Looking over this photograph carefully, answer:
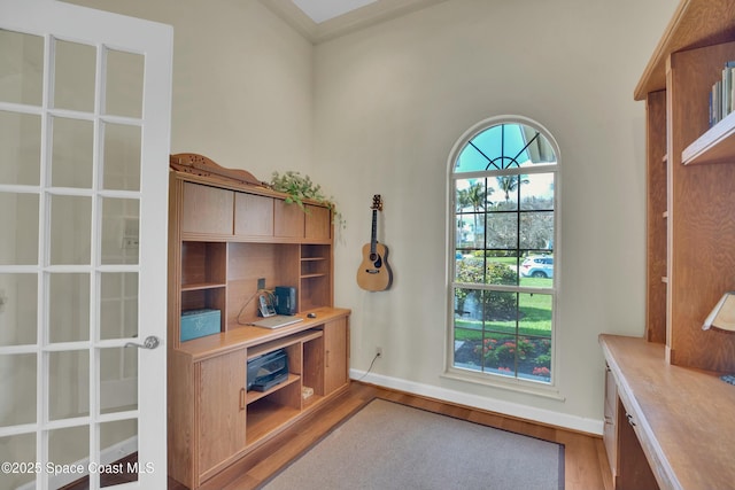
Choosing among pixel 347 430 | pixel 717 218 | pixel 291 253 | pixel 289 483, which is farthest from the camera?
pixel 291 253

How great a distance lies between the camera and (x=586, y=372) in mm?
2408

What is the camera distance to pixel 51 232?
1493 millimetres

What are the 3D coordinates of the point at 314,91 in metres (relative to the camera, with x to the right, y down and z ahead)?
(-0.59, -1.70, 3.65)

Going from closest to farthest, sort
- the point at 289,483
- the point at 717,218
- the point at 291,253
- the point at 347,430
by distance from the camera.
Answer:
the point at 717,218 → the point at 289,483 → the point at 347,430 → the point at 291,253

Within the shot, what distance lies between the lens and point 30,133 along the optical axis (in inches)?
60.4

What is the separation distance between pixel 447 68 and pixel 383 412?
3000 millimetres

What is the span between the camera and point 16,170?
60.7 inches

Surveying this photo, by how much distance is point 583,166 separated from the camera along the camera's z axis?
2424 millimetres

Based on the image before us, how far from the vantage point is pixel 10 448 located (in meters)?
1.53

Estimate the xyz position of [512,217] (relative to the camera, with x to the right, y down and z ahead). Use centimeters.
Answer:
(120, -23, 273)

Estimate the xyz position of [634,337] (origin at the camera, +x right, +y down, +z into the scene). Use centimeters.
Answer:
(172, 60, 212)

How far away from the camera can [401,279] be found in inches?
122

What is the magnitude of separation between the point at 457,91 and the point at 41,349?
3.19 metres

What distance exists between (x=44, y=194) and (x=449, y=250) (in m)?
2.63

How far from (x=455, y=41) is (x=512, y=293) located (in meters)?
2.22

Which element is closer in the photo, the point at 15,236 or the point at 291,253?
the point at 15,236

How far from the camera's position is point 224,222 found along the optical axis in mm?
2256

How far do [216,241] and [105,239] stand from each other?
0.62 m

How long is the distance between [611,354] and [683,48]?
154cm

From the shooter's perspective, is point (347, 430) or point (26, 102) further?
point (347, 430)

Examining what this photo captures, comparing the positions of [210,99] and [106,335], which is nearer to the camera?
[106,335]

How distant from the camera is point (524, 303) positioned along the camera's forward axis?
2.68m
